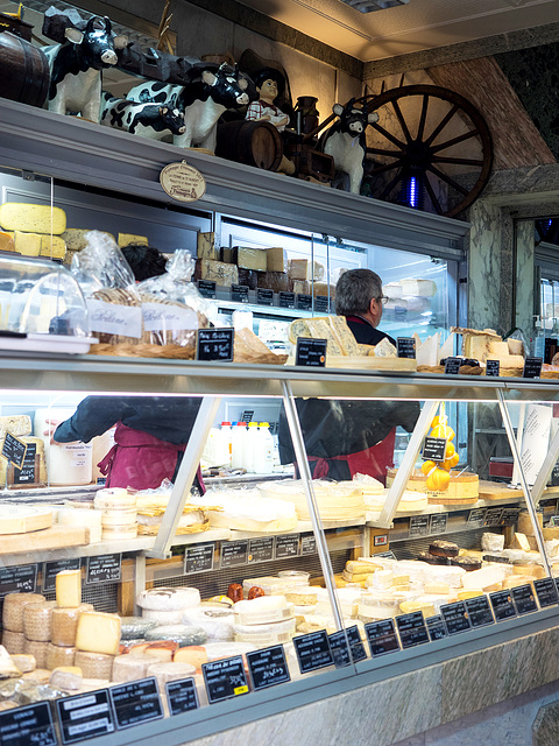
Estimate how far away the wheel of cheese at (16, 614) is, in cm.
169.0
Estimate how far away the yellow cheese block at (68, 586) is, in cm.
177.2
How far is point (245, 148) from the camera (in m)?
4.191
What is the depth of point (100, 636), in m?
1.695
